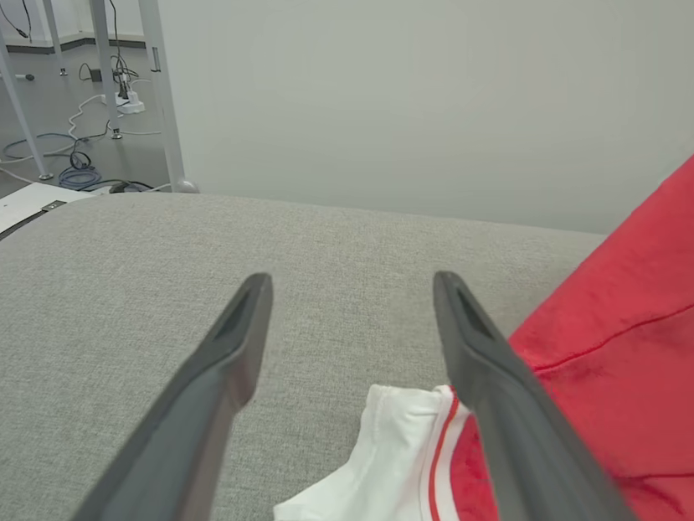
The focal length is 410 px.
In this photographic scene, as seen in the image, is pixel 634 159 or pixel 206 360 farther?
pixel 634 159

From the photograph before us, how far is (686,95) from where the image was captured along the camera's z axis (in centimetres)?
53.3

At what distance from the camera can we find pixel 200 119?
63.9 cm

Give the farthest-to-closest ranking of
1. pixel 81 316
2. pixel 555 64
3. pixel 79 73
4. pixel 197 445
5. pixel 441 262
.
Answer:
pixel 79 73, pixel 555 64, pixel 441 262, pixel 81 316, pixel 197 445

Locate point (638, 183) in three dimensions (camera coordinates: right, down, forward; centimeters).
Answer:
(43.6, -11.5, 61.2)

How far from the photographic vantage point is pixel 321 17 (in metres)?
0.53

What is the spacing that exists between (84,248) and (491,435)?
0.37 metres

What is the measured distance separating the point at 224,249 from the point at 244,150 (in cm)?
36.2

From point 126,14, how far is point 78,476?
9.215 feet

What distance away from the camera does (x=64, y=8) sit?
228.5 centimetres

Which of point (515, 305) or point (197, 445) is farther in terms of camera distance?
point (515, 305)

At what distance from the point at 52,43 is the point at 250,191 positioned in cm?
222.8

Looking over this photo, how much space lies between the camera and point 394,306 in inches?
11.79

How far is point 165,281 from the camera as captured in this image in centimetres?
30.8

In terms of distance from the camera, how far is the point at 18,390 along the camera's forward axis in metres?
0.23

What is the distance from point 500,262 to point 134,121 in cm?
169.7

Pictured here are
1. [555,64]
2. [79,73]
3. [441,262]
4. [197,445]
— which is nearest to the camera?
[197,445]

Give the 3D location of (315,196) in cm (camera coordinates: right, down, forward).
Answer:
(-5.4, -10.9, 68.9)

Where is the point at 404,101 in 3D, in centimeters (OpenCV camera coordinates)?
(8.2, -22.7, 58.2)

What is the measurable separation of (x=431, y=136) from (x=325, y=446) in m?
0.50

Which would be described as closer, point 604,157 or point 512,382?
point 512,382

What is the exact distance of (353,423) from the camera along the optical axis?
8.83 inches

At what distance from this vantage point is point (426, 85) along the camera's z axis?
1.853ft
